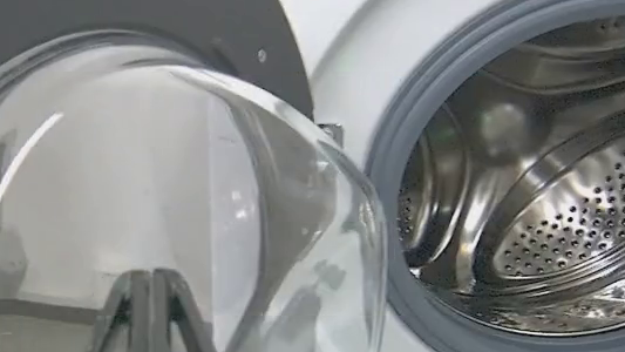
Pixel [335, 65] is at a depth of 488 mm.
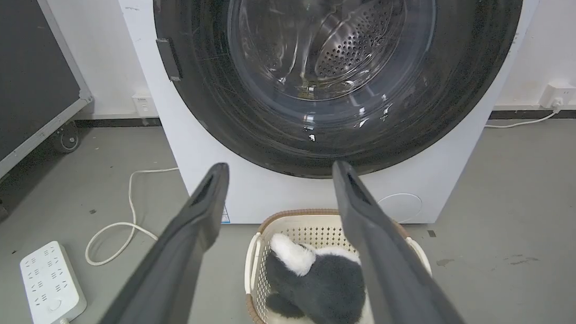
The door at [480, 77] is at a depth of 360 mm.
